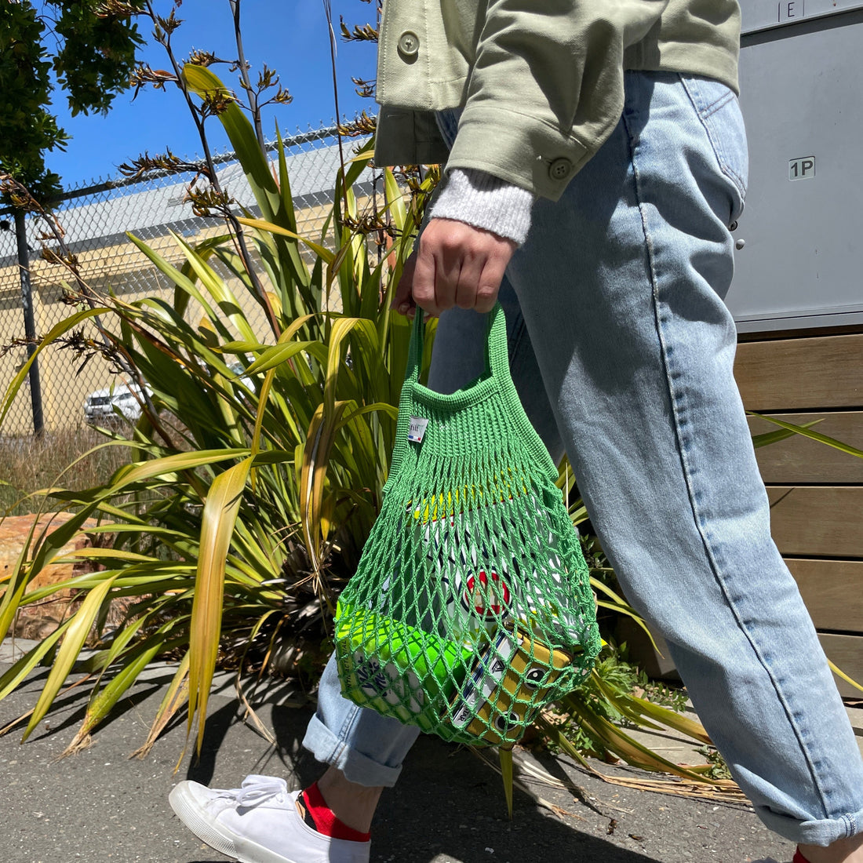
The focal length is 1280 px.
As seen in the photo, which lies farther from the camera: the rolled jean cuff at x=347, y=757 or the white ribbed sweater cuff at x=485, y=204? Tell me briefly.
I think the rolled jean cuff.

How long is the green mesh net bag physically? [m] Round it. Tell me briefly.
It's about 0.4 m long.

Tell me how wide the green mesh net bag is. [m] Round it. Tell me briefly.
The green mesh net bag: about 0.2 m.

